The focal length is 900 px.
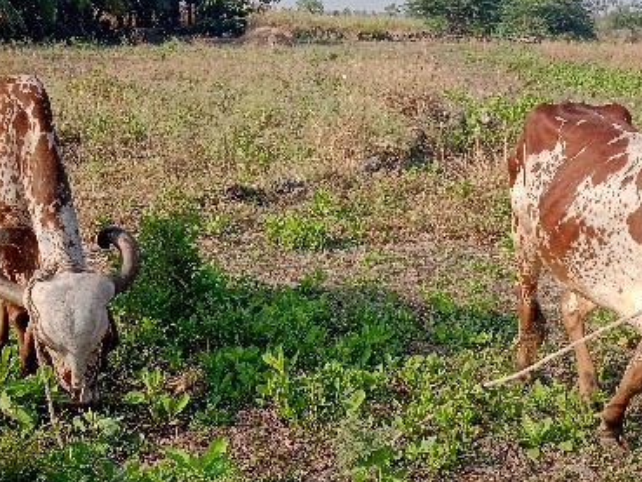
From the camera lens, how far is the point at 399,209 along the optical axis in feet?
33.2

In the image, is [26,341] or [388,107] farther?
[388,107]

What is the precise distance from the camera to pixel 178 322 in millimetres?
6568

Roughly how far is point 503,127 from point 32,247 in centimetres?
901

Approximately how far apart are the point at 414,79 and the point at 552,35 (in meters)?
32.3

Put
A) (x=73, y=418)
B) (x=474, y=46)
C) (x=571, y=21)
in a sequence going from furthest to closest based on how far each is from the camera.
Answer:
(x=571, y=21) > (x=474, y=46) > (x=73, y=418)

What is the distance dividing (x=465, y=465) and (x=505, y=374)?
1304mm

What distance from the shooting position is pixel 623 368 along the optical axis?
6319 millimetres

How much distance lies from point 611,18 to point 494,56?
4794 cm

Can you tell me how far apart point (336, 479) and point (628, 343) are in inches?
111

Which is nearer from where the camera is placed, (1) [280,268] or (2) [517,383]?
(2) [517,383]

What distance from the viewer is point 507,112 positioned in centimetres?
1365

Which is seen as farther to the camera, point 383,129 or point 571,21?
point 571,21

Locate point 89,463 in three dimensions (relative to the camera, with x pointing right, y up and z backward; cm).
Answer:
(-118, -114, -472)

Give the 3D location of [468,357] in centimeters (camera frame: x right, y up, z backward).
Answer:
(106, -84, -644)

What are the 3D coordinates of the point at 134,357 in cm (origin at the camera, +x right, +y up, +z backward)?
(-126, -79, -623)

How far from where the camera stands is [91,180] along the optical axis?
35.9 feet

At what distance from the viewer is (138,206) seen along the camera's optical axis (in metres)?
10.1

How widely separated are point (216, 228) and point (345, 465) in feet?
16.2

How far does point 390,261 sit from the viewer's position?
8.69m

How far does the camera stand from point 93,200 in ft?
33.2

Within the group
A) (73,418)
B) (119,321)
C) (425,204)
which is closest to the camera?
(73,418)

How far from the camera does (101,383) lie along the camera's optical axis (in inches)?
233
